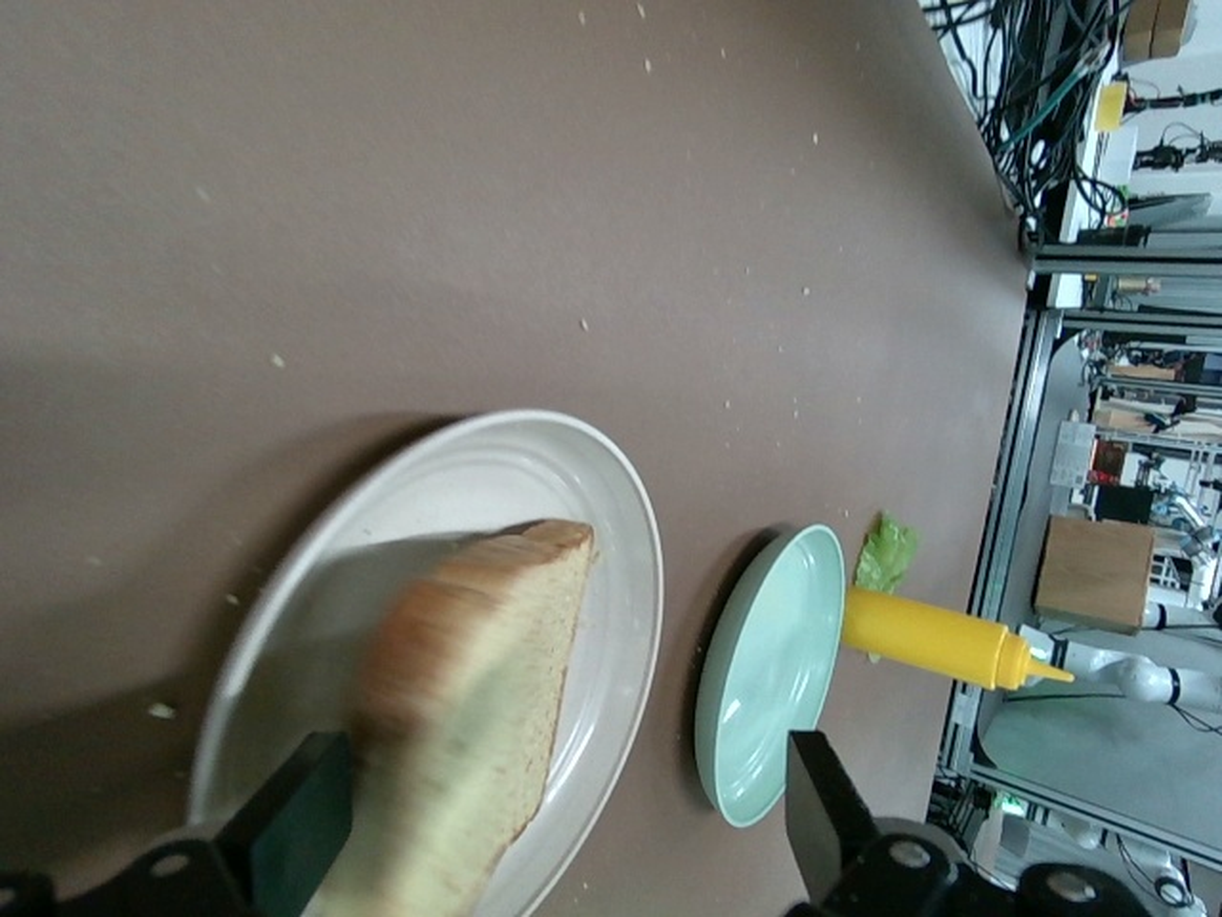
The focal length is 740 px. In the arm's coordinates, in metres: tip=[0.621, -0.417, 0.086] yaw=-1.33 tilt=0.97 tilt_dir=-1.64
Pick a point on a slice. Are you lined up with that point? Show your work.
Slice: at (461, 686)
Where the gripper would land if it went straight down: (470, 695)
Offset right in the picture ≈ -0.001 m
Offset up in the picture ≈ 0.003 m
Picture right, in the arm's axes = (cos(yaw), sin(yaw)) = (cos(-1.33), sin(-1.33)) = (0.238, -0.971)
Picture up, in the arm's axes = (-sin(yaw), cos(yaw)) = (0.971, 0.238)
Move = offset right * picture right + offset up * picture up = -0.001 * (0.238, -0.971) + 0.003 * (0.971, 0.238) = (0.003, 0.002) m
Target = tip + move = (0.621, -0.417) + (0.003, 0.002) = (0.624, -0.415) m
Length of the move = sqrt(0.003^2 + 0.002^2) = 0.004 m
Lined up (within 0.02 m)? 0.004 < 0.02, so yes
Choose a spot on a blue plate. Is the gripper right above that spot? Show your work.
Blue plate: at (766, 679)
Where the gripper would land if it went straight down: (470, 695)
Offset right in the picture ≈ 0.311 m
Offset up in the picture ≈ -0.203 m (as if seen from straight overhead; perspective puts the point's pixel above the landing spot)
Picture right, in the arm's axes = (cos(yaw), sin(yaw)) = (cos(-1.33), sin(-1.33)) = (0.238, -0.971)
Picture up, in the arm's axes = (-sin(yaw), cos(yaw)) = (0.971, 0.238)
Move = offset right * picture right + offset up * picture up = 0.311 * (0.238, -0.971) + (-0.203) * (0.971, 0.238) = (-0.123, -0.350) m
Target = tip + move = (0.621, -0.417) + (-0.123, -0.350) = (0.498, -0.767) m
Length of the move = sqrt((-0.123)^2 + (-0.350)^2) = 0.371 m
Lined up (within 0.02 m)? 0.371 >= 0.02, so no
